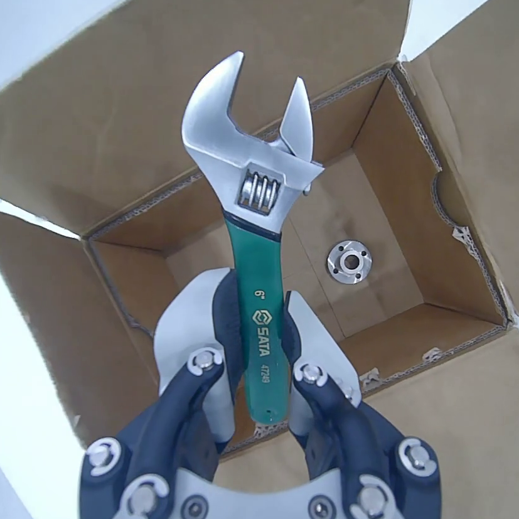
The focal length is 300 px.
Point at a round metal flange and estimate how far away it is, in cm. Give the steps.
Pixel: (350, 262)
Opposite edges: (327, 262), (371, 262)
Span in the image = 371 - 327 = 44 px
Actual span ≈ 5.8 cm
Depth = focal length × actual span / span in the image = 300 × 5.8 / 44 = 39.5 cm
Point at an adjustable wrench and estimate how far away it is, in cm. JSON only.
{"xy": [248, 171], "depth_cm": 10.0}
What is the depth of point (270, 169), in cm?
9.9
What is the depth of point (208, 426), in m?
0.087
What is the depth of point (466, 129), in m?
0.225
